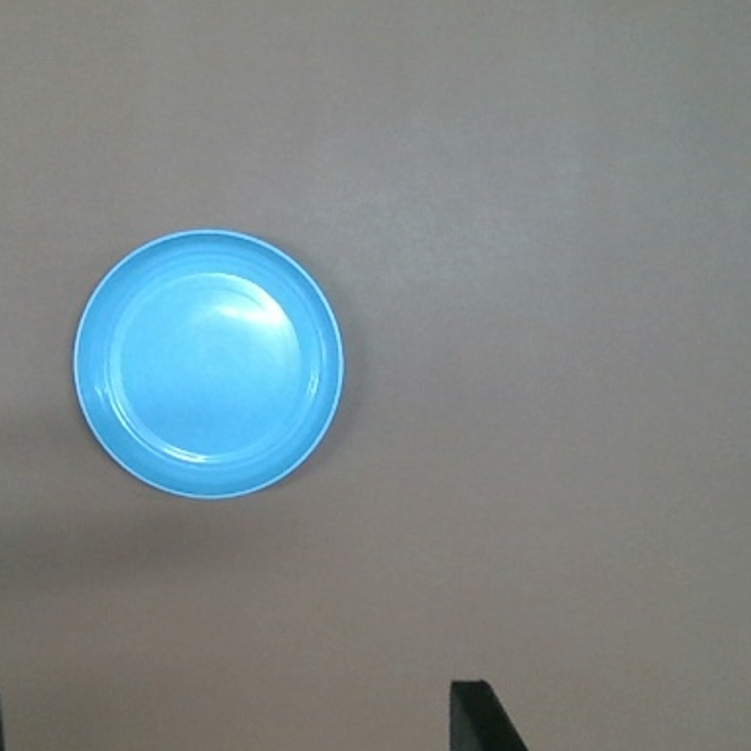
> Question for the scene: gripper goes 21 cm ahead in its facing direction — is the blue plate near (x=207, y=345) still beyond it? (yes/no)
yes
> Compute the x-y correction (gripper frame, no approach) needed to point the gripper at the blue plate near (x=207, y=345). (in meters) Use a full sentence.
To line the gripper up with the blue plate near (x=207, y=345) in its own frame, it should move 0.039 m left and 0.065 m up.
